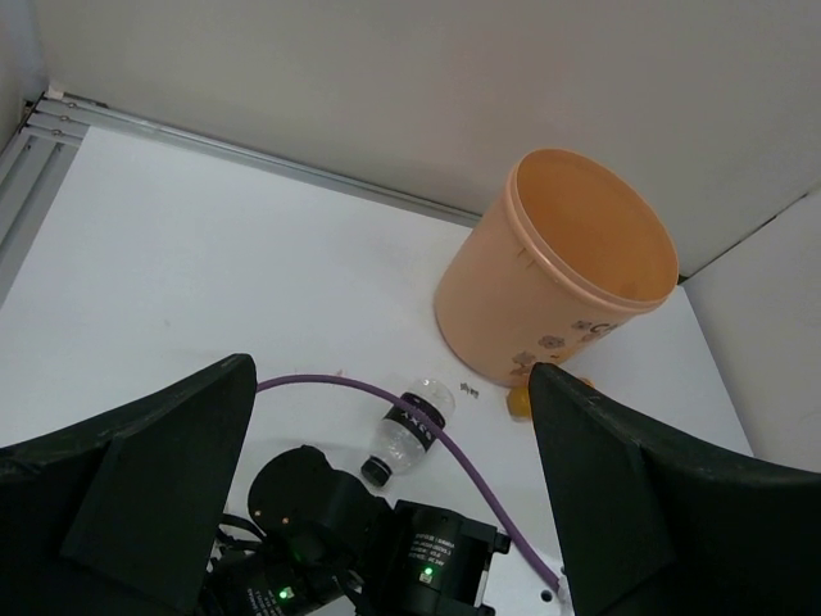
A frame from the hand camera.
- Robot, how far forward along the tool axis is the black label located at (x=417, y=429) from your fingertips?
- 6.8 inches
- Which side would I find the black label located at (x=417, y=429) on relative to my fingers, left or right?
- Right
